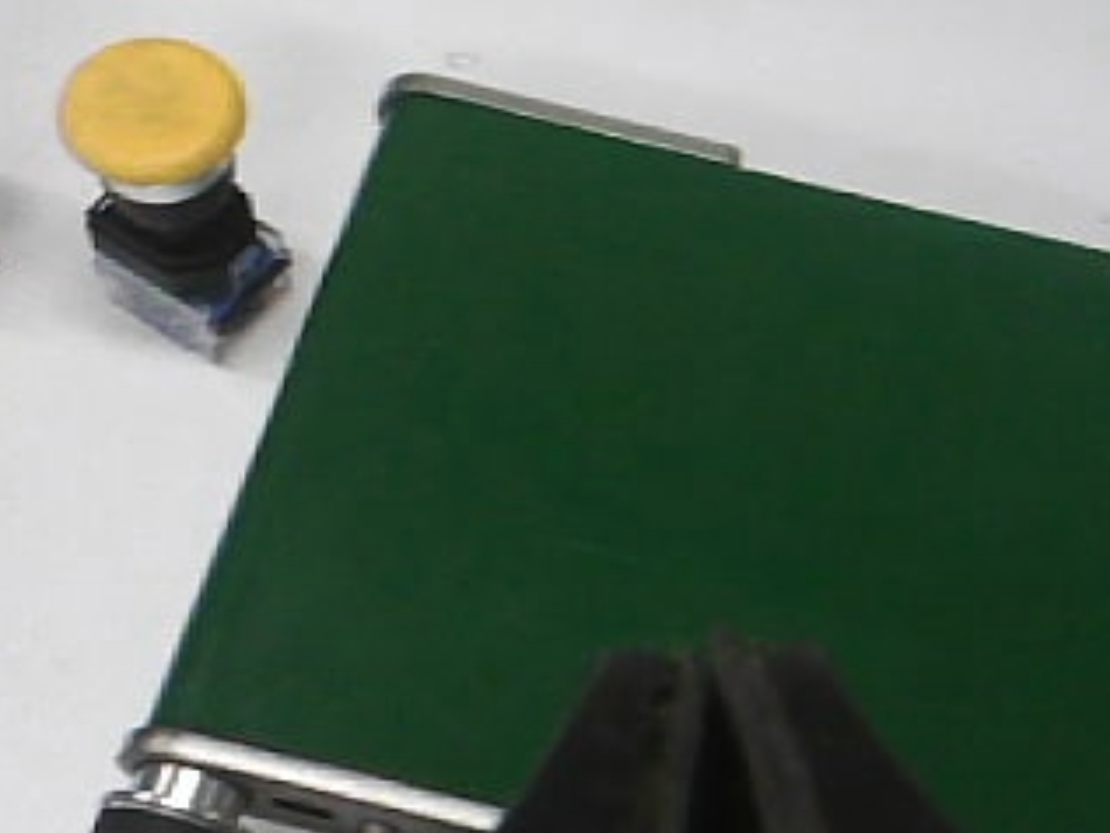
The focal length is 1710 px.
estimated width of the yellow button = 1.4 inches
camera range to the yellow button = 14.1 inches
